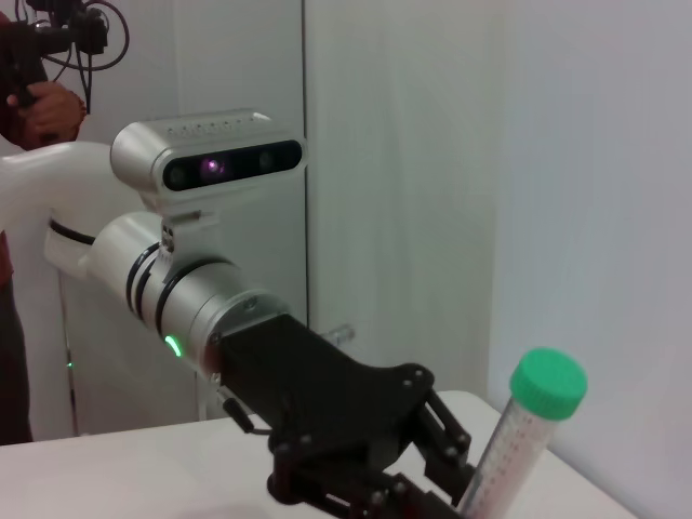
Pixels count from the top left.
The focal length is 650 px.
<question>Of pixel (400, 129) and pixel (547, 496), which one is farther from the camera? Tell me briefly.</question>
<answer>Pixel (400, 129) is further away.</answer>
<question>Can you tell how far pixel (213, 464) is from the camera in mm? Tell me briefly.</question>
<answer>Looks like 680 mm.</answer>
<question>Nearer to camera: pixel (195, 233), or pixel (167, 98)? Tell me briefly.</question>
<answer>Going with pixel (195, 233).</answer>
<question>How far is pixel (400, 129) from pixel (666, 317) in mm? Tell me briefly.</question>
<answer>roughly 1163 mm</answer>
<question>What distance is pixel (666, 317) from the camera at in mm? Tell me briefly.</question>
<answer>Its depth is about 588 mm.</answer>
<question>Distance of pixel (162, 17) from the lens in mm? Tell me briefly.</question>
<answer>It's roughly 2281 mm from the lens.</answer>
